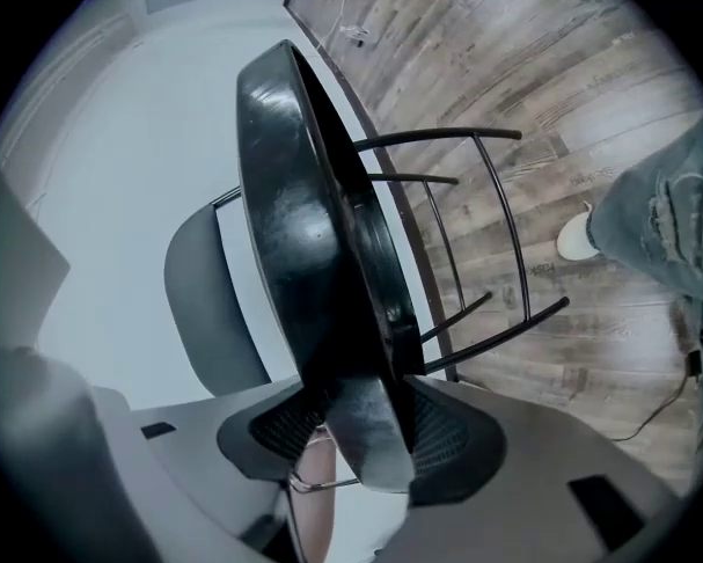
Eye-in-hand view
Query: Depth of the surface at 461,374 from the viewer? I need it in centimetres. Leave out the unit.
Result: 73.7
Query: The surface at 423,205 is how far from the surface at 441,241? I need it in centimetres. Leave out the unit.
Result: 15.5
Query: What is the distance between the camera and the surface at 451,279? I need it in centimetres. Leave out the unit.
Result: 59.3
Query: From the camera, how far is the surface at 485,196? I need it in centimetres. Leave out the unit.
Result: 40.1
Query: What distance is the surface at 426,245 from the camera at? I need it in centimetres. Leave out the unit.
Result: 65.4
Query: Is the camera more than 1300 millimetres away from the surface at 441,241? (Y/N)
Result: N
